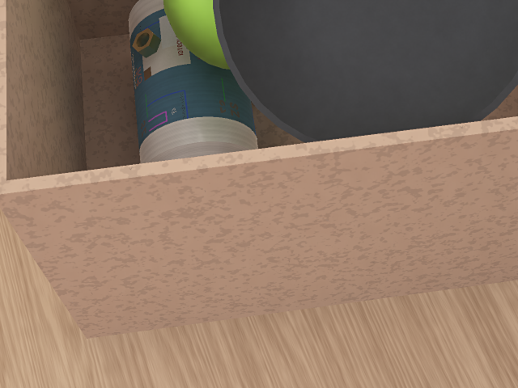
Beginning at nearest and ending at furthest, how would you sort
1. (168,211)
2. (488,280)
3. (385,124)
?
(168,211) < (385,124) < (488,280)

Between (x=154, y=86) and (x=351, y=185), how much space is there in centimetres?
15.8

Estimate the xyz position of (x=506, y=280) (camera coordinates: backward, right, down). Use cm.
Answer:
(-45.5, 13.4, 4.7)

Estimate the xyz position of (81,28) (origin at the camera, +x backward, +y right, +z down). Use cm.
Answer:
(-51.9, -11.0, -10.3)

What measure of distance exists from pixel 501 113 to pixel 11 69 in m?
0.298

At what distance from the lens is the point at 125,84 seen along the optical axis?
0.513 m

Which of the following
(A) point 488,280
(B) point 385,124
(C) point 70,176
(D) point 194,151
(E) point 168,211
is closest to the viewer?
(C) point 70,176

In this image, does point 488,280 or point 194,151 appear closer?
point 194,151

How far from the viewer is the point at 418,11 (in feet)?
1.219

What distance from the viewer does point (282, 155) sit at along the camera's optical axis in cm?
29.8

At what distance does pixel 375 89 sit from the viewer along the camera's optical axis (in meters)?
0.378

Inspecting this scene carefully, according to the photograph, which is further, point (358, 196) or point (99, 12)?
point (99, 12)

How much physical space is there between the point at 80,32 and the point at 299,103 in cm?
20.5

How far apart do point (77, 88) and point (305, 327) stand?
192 millimetres

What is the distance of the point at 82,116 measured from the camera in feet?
1.626

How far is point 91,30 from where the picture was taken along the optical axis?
522mm

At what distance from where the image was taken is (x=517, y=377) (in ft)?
1.419

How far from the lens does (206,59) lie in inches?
16.44

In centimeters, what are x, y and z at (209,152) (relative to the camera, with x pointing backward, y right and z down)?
(-42.1, -2.5, -2.1)

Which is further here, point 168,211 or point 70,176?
point 168,211

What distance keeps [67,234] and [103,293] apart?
0.224 feet

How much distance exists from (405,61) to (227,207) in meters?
0.112

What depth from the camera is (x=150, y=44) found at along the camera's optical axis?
44.4cm
